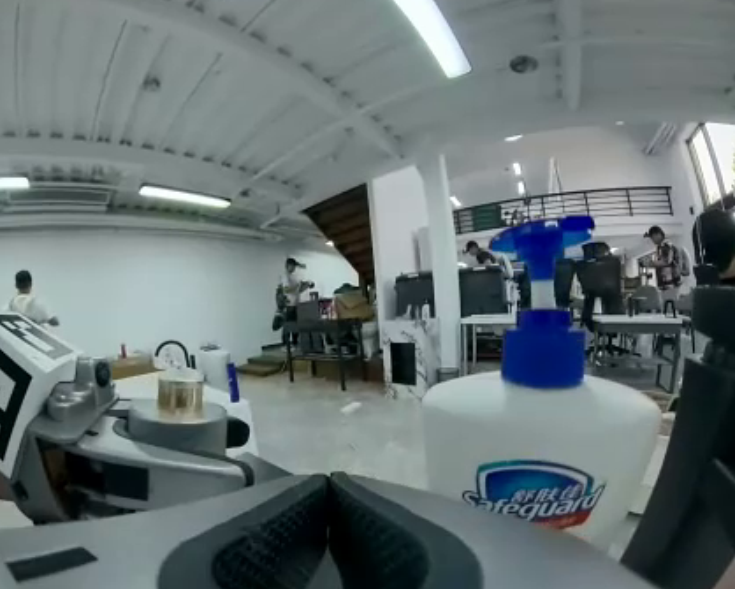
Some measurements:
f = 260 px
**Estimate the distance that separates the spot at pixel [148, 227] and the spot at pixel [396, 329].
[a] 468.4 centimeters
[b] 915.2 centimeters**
a

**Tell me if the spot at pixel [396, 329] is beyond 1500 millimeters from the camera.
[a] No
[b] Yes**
b

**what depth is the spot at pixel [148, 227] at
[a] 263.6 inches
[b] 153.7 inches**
b

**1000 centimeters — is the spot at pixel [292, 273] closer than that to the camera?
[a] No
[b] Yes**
b

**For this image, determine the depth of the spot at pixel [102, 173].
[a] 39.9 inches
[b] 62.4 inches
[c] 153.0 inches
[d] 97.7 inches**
d

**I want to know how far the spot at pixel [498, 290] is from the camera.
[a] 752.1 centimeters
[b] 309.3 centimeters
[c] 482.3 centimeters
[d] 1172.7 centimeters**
b

